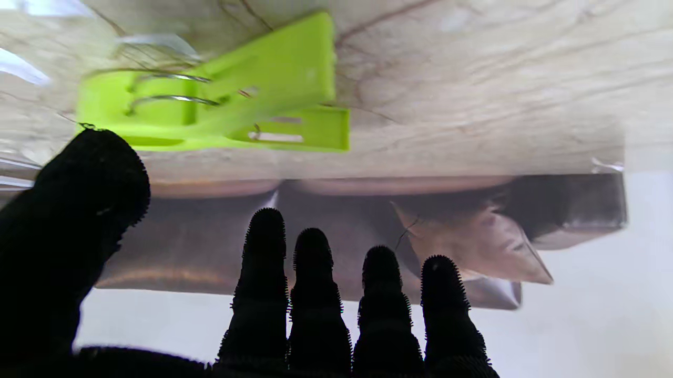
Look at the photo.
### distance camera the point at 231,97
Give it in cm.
about 12.0 centimetres

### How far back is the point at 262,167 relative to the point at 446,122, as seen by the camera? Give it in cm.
about 21.0 centimetres

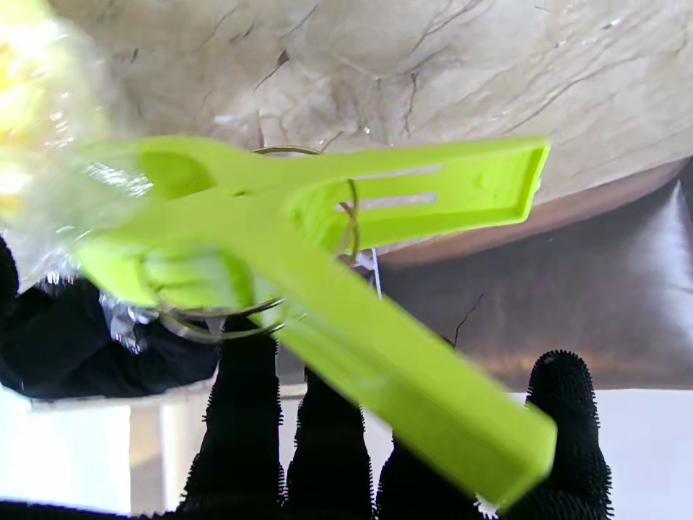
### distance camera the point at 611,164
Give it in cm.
about 39.1 centimetres

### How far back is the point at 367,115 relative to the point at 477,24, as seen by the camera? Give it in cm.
about 5.9 centimetres

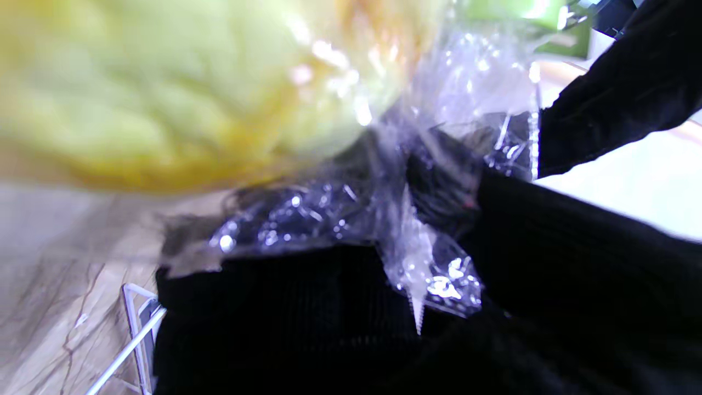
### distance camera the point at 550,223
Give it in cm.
about 6.8 centimetres

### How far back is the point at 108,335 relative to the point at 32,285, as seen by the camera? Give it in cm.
about 7.4 centimetres

